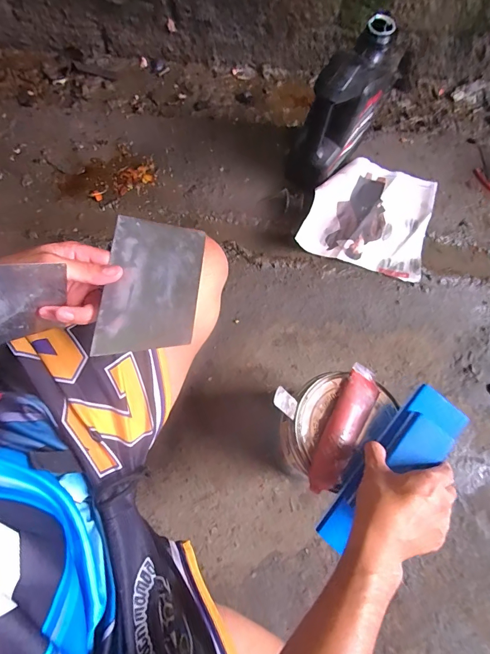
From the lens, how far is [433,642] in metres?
0.614

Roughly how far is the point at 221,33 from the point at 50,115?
0.473 m

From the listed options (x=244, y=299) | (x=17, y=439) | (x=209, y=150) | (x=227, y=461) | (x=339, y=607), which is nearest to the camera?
(x=339, y=607)

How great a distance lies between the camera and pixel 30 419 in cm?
37.9

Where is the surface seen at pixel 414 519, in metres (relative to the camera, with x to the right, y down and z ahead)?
(0.165, 0.188, 0.359)

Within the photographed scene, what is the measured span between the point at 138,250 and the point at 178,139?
2.062ft

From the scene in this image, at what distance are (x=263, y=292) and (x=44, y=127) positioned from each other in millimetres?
676

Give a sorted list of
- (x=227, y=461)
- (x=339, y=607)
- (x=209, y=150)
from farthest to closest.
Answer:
(x=209, y=150), (x=227, y=461), (x=339, y=607)

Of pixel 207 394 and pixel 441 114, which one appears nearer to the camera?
pixel 207 394

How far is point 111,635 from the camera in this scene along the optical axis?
325mm

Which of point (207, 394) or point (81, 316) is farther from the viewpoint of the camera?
point (207, 394)

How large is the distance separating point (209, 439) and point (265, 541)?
0.649 ft

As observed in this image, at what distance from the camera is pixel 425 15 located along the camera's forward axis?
829 millimetres

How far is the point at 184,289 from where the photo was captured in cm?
33.8

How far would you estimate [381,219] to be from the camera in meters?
0.808

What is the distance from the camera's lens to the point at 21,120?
2.800ft

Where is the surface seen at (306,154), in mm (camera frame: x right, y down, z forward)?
(130, -366, 758)

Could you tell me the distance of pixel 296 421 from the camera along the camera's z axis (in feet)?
1.626

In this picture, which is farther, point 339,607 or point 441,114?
point 441,114

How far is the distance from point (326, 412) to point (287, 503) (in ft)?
0.865

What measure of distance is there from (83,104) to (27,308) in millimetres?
809

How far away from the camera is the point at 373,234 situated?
799 millimetres

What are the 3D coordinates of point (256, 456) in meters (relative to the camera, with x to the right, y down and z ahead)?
(0.021, 0.242, 0.683)
